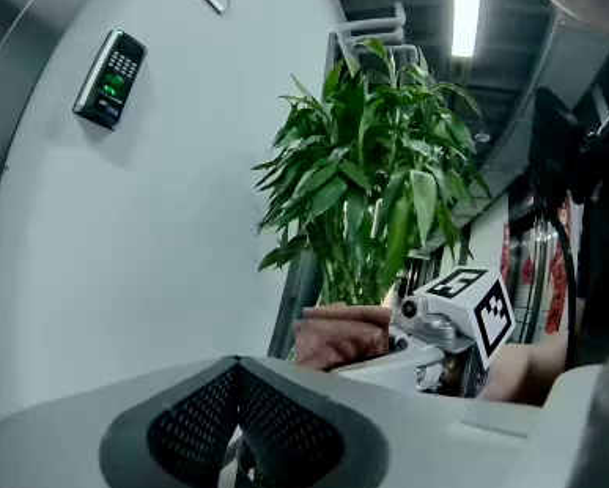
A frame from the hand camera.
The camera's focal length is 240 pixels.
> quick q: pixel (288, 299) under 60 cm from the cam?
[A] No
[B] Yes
A
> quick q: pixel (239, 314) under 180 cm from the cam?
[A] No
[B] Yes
B
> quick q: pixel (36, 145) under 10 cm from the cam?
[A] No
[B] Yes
A
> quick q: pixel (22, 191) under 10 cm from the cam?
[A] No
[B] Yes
A
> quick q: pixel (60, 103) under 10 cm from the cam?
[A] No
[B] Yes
A
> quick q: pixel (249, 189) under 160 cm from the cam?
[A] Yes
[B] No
A
